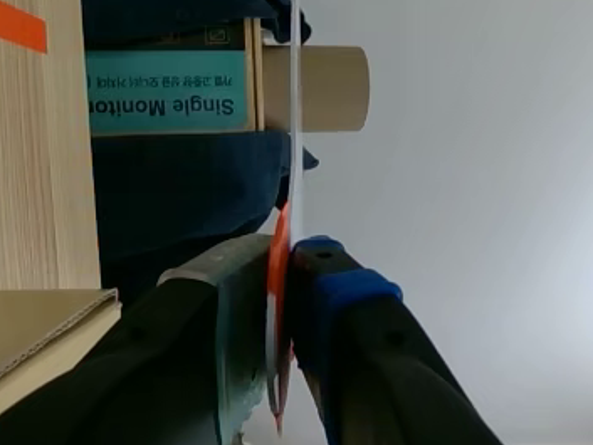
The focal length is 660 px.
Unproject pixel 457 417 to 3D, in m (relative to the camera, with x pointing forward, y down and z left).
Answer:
(0.072, 0.022, -0.018)

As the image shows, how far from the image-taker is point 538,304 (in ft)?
5.46

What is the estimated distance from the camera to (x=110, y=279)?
58.0 cm

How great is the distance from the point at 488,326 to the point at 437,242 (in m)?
0.42

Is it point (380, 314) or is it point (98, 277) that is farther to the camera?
point (98, 277)

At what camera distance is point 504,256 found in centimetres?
150.8

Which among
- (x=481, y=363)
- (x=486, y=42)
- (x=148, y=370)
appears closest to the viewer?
(x=148, y=370)

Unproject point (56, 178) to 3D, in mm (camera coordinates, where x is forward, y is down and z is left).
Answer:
(421, -27, 149)

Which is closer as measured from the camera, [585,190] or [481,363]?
[585,190]

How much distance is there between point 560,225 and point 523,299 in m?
0.30

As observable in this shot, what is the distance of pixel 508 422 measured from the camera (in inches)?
88.40

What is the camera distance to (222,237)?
579 millimetres

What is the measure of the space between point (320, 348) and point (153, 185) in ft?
1.46

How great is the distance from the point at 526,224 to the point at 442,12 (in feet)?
1.89

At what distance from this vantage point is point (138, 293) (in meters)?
0.59

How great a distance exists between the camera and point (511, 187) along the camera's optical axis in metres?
1.33

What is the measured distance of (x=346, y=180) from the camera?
1.34 meters
